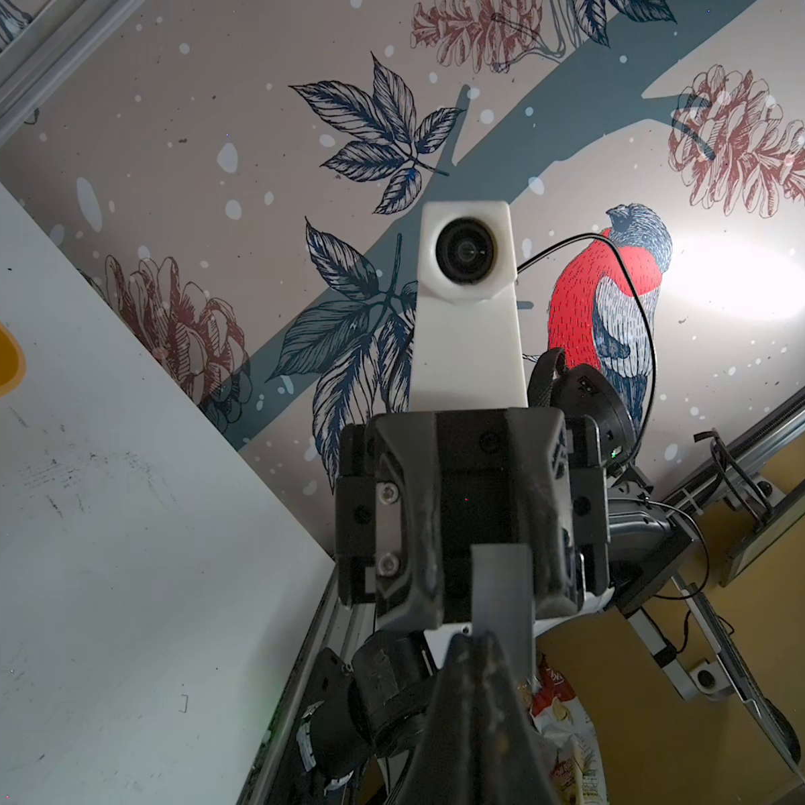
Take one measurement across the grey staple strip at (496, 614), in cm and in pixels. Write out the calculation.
Physical size ~ 1.3 cm
Edge pixels: (472, 615), (534, 613)
Size in pixels = sqrt((534 - 472)**2 + (615 - 613)**2) = 62 px
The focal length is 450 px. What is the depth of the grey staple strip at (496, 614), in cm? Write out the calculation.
Depth = focal length * physical size / size in pixels = 450 * 1.3 / 62 = 9.4 cm
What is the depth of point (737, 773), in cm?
95.1
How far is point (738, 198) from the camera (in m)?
0.631
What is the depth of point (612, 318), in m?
0.666
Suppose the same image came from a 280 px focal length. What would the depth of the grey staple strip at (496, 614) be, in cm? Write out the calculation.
Depth = focal length * physical size / size in pixels = 280 * 1.3 / 62 = 5.9 cm
